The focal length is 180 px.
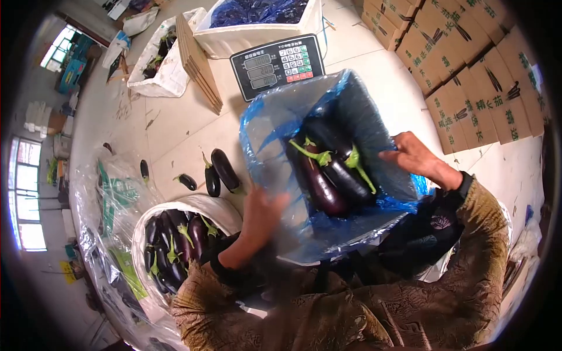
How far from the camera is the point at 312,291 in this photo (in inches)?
13.23

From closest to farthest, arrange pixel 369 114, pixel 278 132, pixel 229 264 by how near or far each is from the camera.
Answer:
pixel 229 264
pixel 369 114
pixel 278 132

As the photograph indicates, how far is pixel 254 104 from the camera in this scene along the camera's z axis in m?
0.334

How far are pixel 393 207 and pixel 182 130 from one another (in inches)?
40.50

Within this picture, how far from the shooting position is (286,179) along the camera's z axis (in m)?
0.355

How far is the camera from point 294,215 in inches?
13.21

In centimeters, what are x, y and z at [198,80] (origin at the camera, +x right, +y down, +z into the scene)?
(-31.5, -32.2, 57.3)

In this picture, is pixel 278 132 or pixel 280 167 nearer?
pixel 280 167

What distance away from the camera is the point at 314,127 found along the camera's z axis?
0.455 meters

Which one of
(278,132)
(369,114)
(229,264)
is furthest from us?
(278,132)

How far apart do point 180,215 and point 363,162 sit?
2.276 feet

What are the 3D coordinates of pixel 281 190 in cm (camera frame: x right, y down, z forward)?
(-0.2, 4.7, 33.1)

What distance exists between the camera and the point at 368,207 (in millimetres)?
352

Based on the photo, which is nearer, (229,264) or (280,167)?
(229,264)

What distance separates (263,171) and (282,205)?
7.0 cm

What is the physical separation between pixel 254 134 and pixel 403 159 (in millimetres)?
267

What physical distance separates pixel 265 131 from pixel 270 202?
14.6cm

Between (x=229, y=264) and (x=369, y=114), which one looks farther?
(x=369, y=114)

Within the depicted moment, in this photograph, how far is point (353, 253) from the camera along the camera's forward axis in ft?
1.479

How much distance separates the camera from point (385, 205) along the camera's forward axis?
31.9cm

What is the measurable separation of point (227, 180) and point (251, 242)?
1.701ft

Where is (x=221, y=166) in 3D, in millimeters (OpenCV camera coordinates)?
(-266, 2, 761)

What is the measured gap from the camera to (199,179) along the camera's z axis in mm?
829
